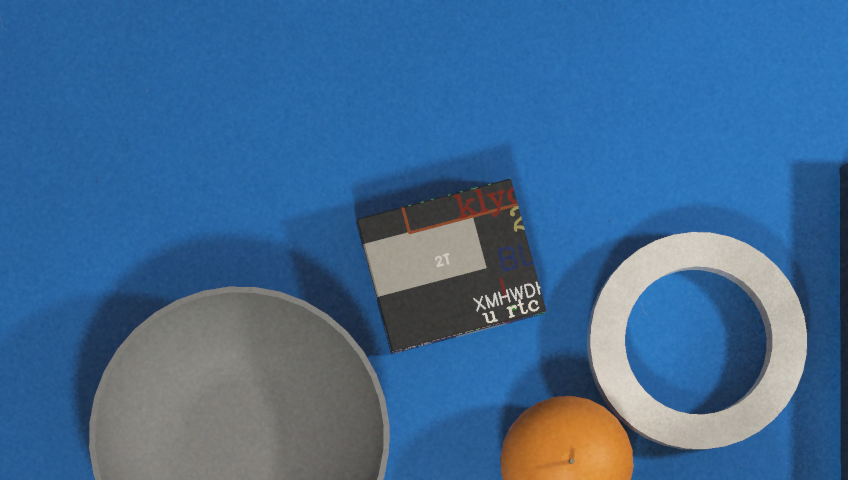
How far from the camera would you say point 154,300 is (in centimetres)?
172.3

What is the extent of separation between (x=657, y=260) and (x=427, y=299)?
0.394 ft

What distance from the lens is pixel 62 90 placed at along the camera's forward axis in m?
1.731

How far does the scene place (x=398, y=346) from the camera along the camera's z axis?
169.5 cm

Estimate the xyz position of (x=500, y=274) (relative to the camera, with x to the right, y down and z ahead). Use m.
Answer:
(0.039, 0.018, 1.699)

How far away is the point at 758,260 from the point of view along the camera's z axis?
1.709 metres

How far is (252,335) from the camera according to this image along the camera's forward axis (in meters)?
1.711

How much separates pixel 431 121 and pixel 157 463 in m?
0.227

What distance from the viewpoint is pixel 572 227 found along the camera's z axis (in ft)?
5.683

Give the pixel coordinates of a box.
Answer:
(450, 266)

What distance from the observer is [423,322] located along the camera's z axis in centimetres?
169.6

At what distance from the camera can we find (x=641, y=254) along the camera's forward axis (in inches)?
67.23

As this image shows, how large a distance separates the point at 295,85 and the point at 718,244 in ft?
0.771

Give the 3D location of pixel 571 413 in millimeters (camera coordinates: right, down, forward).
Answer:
(74, 87, 1670)

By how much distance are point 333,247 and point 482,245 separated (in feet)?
0.269
